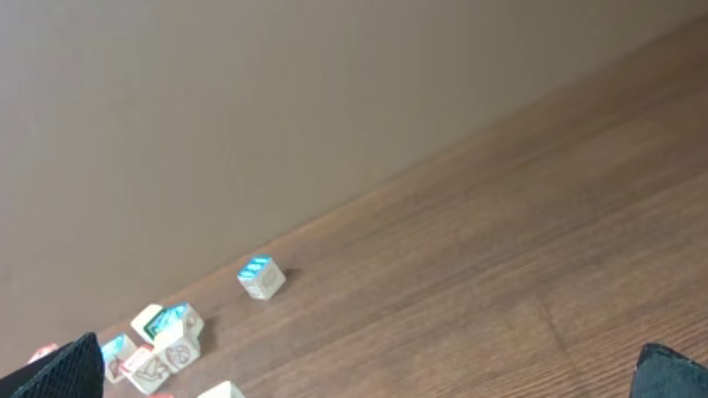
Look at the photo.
Query: How far does the spot at (36, 107) lie from the point of view of this shot? Use centimetres. Format: JSON
Result: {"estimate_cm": 58.3}
Query: Give me the range from the camera to the spot at (65, 21). Use centimetres. Format: JSON
Result: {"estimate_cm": 54.8}
Query: How far off is the spot at (268, 190) from whoever took this picture? Use centimetres. Format: JSON
Result: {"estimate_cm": 64.1}
Query: Please tell me the depth of the spot at (532, 173) as seen from the camera. Use centimetres. Format: JSON
Result: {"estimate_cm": 49.4}
Query: How far away does the spot at (4, 73) sit from the point where this was shot? Use centimetres. Format: JSON
Result: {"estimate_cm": 56.6}
